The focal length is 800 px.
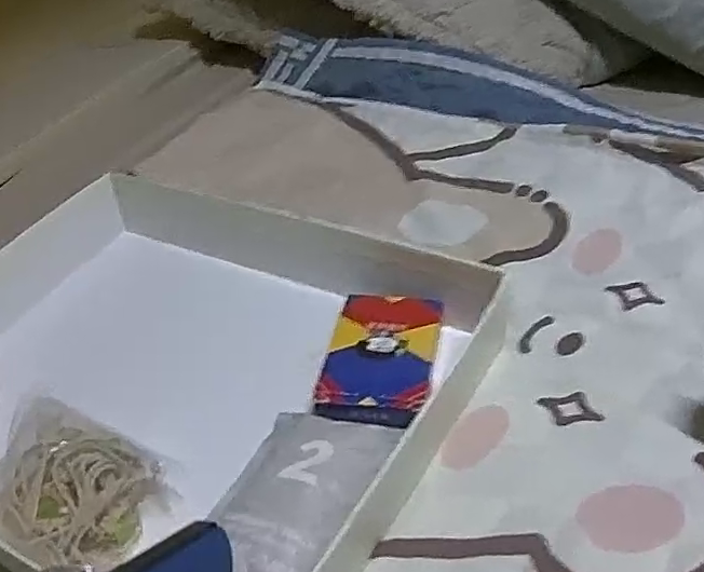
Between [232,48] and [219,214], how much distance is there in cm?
41.8

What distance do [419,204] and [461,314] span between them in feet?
0.465

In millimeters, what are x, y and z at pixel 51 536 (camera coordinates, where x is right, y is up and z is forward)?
(-148, -116, 356)

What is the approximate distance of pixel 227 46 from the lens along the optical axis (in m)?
0.903

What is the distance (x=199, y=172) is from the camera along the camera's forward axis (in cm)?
64.9

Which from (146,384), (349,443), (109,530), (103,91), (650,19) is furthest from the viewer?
(103,91)

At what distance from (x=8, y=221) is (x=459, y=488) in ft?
1.642

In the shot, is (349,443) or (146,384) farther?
(146,384)

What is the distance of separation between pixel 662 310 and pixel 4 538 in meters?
0.392

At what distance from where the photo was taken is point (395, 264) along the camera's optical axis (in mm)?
489

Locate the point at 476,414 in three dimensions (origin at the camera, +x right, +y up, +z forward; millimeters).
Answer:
(67, -70, 428)

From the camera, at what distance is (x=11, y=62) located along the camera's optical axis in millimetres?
972

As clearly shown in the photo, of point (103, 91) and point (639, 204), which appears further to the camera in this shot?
point (103, 91)

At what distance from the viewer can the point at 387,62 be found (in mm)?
723

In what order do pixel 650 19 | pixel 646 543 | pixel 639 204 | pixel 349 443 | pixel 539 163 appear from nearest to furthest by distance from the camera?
1. pixel 646 543
2. pixel 349 443
3. pixel 639 204
4. pixel 539 163
5. pixel 650 19

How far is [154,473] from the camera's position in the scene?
0.386 metres

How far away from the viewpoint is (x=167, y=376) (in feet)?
1.569

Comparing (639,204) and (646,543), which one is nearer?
(646,543)

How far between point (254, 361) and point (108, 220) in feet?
0.646

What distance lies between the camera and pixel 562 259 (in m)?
0.518

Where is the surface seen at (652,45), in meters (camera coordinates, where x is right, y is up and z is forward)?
(0.278, 0.233, 0.705)

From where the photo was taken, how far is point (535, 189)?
57.5 cm

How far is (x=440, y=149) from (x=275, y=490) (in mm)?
352
